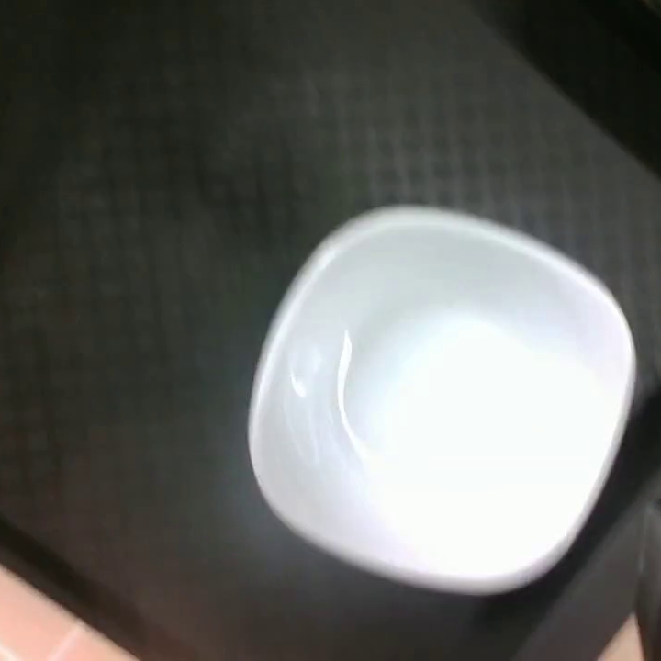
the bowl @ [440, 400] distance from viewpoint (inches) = 12
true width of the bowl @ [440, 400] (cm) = 13
